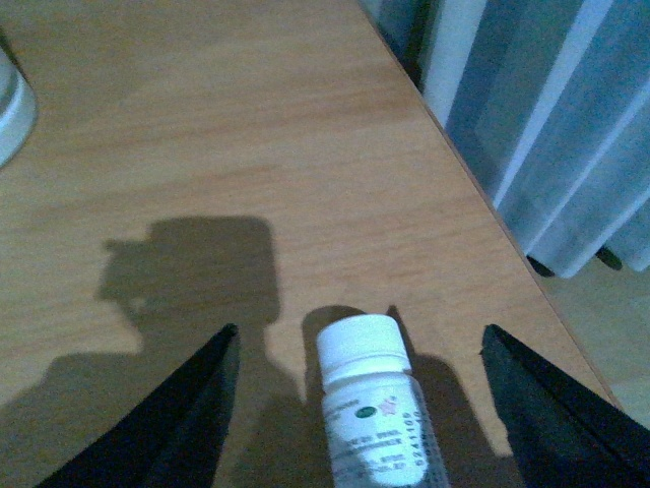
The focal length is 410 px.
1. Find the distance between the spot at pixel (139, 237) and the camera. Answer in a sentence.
From the viewpoint of this photo, the spot at pixel (139, 237) is 19.6 centimetres away.
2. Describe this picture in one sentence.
A white-capped tube-like item with a small floral pattern lies on a wooden surface between two dark gripper fingers, with pale bluish pleated fabric hanging beyond the edge.
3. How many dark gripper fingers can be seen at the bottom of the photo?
Two fingers
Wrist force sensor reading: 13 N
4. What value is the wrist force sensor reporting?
The wrist force sensor is reporting 13 N.
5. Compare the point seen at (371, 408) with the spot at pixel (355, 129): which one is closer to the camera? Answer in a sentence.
Of the two, the point seen at (371, 408) and the spot at pixel (355, 129), the one nearest the camera is the point seen at (371, 408).
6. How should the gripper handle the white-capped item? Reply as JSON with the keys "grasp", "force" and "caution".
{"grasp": "close the fingers on both sides of the body, below the cap", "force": "gentle", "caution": "avoid pulling on the cap, as it may come off"}
